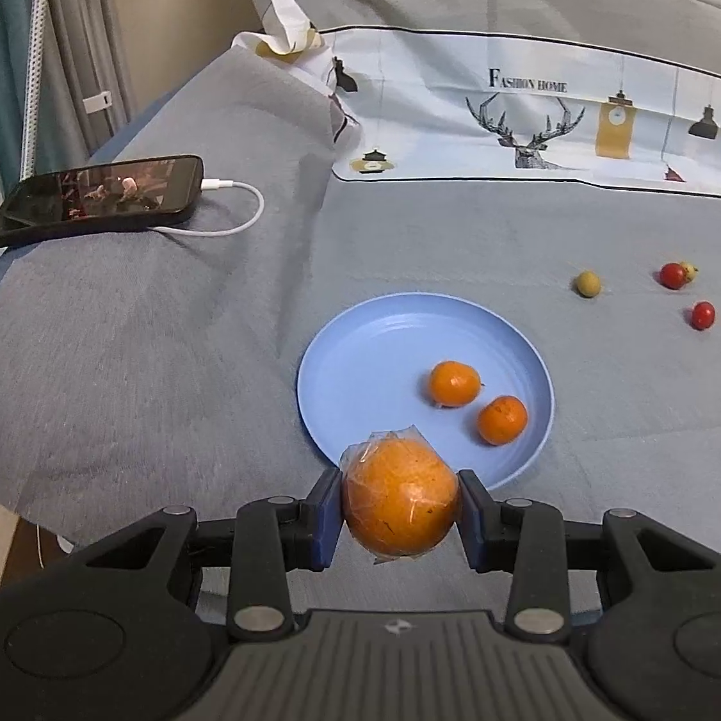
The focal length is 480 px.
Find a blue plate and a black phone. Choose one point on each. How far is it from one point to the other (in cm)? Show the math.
Blue plate: pixel (364, 372), depth ~ 38.9 cm
Black phone: pixel (132, 195), depth ~ 27.0 cm
Offset in the image plane ~ 19.2 cm
Depth offset = 38.9 - 27.0 = 11.9 cm
Distance = sqrt(offset in the image plane**2 + depth offset**2) = sqrt(19.2**2 + 11.9**2) = 22.6 cm
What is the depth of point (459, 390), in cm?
36.2
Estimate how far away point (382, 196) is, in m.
0.578
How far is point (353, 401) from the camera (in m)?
0.370
